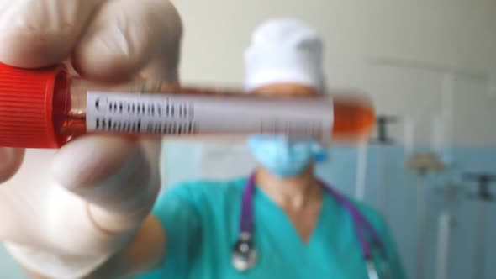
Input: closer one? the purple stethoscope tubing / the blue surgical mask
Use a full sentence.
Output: For the purple stethoscope tubing versus the blue surgical mask, closer to the camera is the blue surgical mask.
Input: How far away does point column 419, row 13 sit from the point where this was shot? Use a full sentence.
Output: Point column 419, row 13 is at a depth of 129.5 centimeters.
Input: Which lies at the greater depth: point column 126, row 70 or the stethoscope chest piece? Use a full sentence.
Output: Checking point column 126, row 70 against the stethoscope chest piece, the farther from the camera turns out to be the stethoscope chest piece.
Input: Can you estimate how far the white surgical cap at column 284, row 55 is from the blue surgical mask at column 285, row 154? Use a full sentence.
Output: A string stretched from the blue surgical mask at column 285, row 154 to the white surgical cap at column 284, row 55 would measure 21.8 centimeters.
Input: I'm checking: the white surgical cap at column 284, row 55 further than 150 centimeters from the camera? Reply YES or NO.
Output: NO
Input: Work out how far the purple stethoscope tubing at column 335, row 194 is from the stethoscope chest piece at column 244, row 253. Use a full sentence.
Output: The distance separating the purple stethoscope tubing at column 335, row 194 and the stethoscope chest piece at column 244, row 253 is roughly 27.5 centimeters.
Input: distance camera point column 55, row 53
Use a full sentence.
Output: The range from the camera to point column 55, row 53 is 35.7 centimeters.
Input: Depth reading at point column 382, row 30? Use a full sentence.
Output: Point column 382, row 30 sits 126.1 centimeters from the camera.
